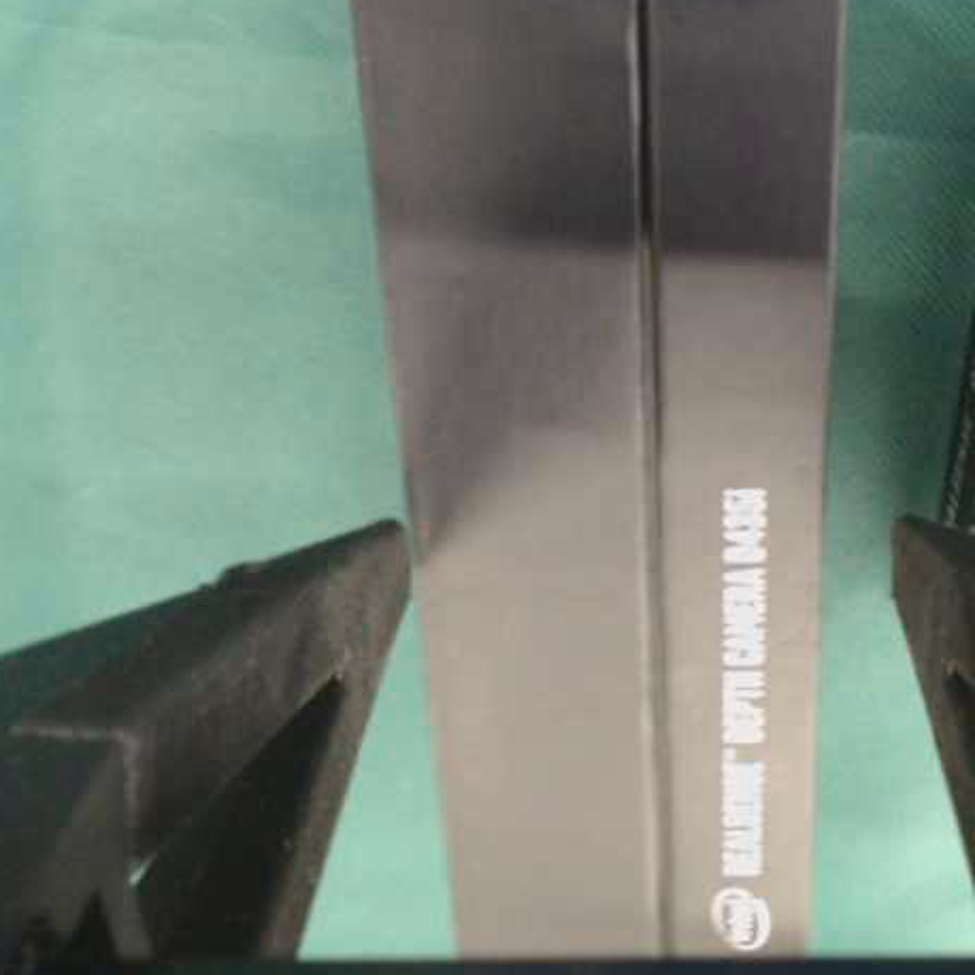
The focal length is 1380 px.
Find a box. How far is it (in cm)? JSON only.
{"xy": [605, 147], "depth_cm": 15.0}
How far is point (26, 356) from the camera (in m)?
0.262
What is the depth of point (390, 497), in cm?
27.2
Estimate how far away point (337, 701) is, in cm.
13.6
